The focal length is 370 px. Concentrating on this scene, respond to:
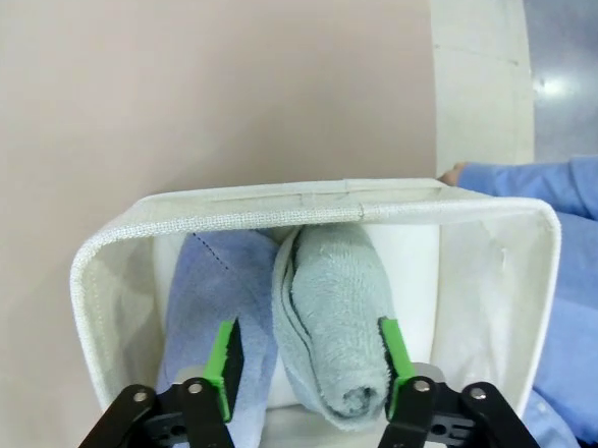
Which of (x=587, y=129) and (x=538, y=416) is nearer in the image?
(x=538, y=416)

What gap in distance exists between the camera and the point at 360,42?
0.286 metres

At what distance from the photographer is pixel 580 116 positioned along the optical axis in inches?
54.87

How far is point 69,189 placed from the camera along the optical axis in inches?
10.36

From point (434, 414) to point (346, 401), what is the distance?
0.031 metres

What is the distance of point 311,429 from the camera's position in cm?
30.0

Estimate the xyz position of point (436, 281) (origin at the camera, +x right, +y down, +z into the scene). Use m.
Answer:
(0.129, 0.053, 0.329)

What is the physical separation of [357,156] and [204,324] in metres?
0.180

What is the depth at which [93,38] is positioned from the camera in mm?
244

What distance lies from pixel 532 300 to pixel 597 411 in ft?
0.501

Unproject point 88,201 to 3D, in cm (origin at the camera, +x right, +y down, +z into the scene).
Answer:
(-17.1, -2.0, 26.8)

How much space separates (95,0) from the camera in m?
0.238

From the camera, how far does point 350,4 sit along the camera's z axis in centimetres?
27.8

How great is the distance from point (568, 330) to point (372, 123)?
269 millimetres

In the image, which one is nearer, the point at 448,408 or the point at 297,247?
the point at 448,408

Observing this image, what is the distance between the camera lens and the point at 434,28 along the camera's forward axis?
1.166 metres

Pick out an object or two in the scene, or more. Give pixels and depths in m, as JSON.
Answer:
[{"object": "lavender-blue cone towel", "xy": [211, 301], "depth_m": 0.235}, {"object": "grey-green cone towel", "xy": [330, 327], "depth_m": 0.132}]
